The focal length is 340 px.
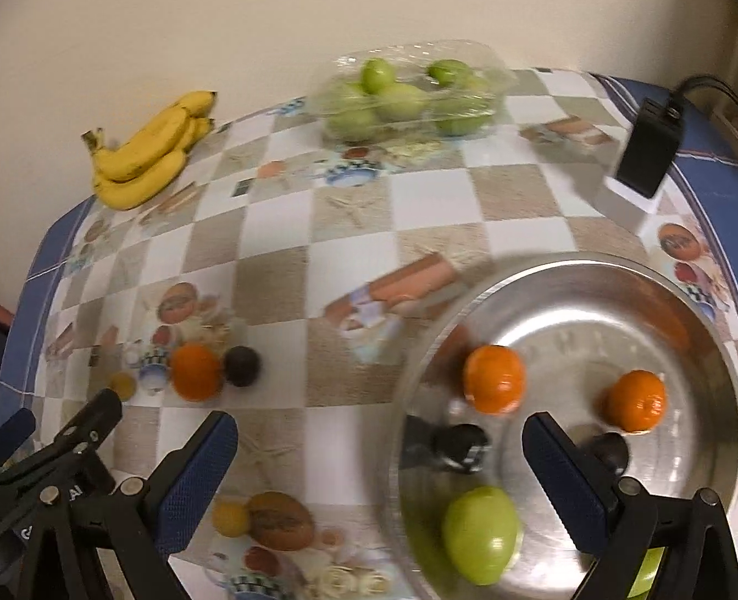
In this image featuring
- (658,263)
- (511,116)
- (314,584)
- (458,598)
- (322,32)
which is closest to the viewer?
(458,598)

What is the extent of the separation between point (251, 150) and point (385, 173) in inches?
7.03

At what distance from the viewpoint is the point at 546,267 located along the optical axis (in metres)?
0.174

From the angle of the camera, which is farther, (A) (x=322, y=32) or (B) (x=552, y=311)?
(A) (x=322, y=32)

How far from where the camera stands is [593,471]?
0.064 m

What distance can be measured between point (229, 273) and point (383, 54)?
0.930ft

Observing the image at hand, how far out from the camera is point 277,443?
0.196 m

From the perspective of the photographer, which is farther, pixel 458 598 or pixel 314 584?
pixel 314 584

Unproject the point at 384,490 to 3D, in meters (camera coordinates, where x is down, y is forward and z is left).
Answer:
(0.091, 0.143, -0.007)

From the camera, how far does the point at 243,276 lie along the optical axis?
26.0cm

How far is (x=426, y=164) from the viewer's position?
10.67 inches

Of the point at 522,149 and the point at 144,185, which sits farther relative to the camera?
the point at 144,185

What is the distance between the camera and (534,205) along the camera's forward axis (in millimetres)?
233

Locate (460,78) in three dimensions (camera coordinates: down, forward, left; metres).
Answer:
(-0.231, 0.285, -0.092)

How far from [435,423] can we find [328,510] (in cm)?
8.4

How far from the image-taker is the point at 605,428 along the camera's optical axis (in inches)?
6.06

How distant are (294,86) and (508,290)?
0.378 m

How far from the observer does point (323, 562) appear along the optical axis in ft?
0.509

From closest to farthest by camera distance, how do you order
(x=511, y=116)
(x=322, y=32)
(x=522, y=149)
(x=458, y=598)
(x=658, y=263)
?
(x=458, y=598) < (x=658, y=263) < (x=522, y=149) < (x=511, y=116) < (x=322, y=32)

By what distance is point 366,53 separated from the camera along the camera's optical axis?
0.995 ft

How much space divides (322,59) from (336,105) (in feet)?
0.486

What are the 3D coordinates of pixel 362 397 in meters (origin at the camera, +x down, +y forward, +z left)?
(0.059, 0.198, 0.004)

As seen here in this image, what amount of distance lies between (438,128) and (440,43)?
5.31 inches
